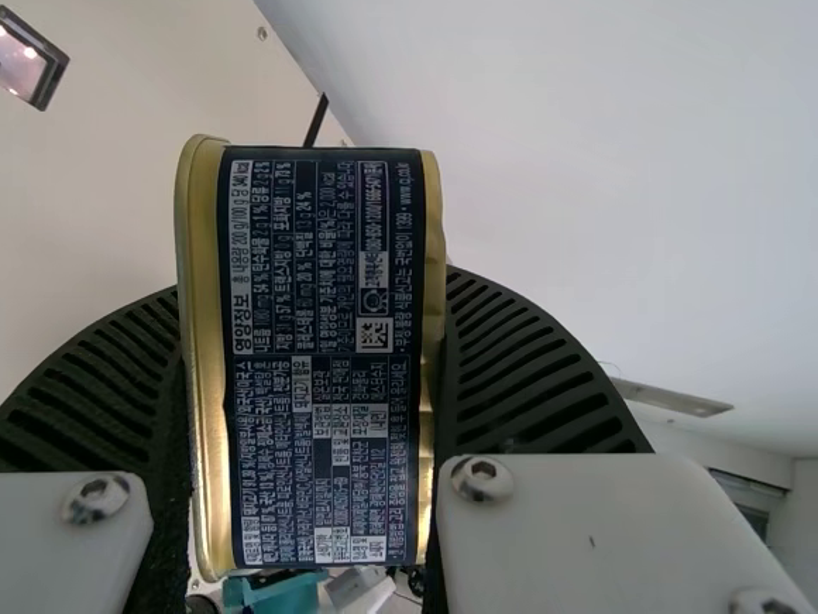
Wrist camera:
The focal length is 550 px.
The true length of the dark blue label at pixel [320, 232], not its pixel size, is 3 inches.
